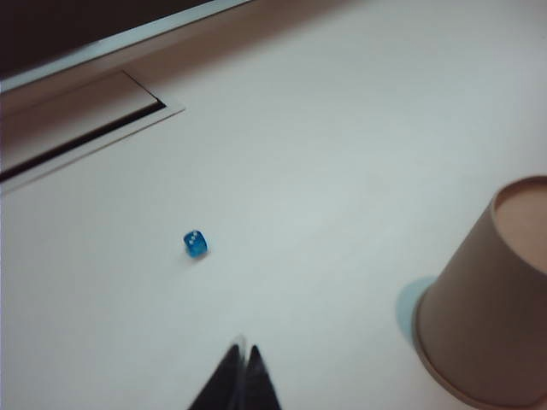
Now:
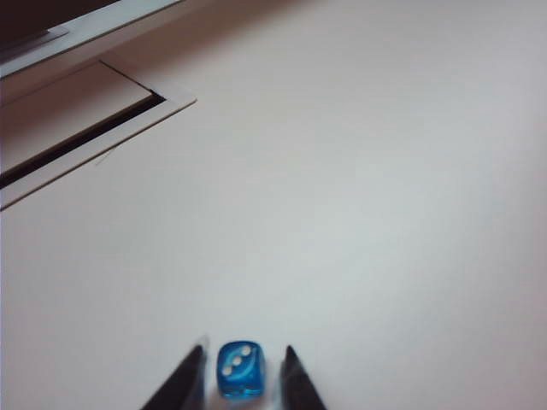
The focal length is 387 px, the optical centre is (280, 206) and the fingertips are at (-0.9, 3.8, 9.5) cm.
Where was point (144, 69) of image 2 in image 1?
[154, 81]
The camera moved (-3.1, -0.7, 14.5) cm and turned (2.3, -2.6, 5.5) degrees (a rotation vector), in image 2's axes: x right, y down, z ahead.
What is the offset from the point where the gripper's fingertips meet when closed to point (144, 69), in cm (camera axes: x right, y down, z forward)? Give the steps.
Same point in image 1: (154, 81)
Lens distortion: small
Without the rotation = (154, 81) rotated by (-2.3, 2.6, -5.5) degrees = (164, 111)
Disparity in y = 111 - 69 = 42 px
Pixels from centre = 111 - 206 = -95 px
Depth = (focal length * move down - pixels from centre * move ahead) / disparity = (387 * (-0.7) - (-95) * 14.5) / 42 = (-270.9 - (-1377.5)) / 42 = 1106.6 / 42 = 26.3 cm
Right of the camera = (x - centre x) * depth / focal length = (144 - 280) * 26.3 / 387 = -9.2 cm
Down from the camera = (y - centre y) * depth / focal length = (69 - 206) * 26.3 / 387 = -9.3 cm
From the fingertips = (right, down, depth) - fingertips = (-9.2, -9.3, 26.3) - (-0.9, 3.8, 9.5) = (-8.3, -13.1, 16.8) cm
Between the fingers? no
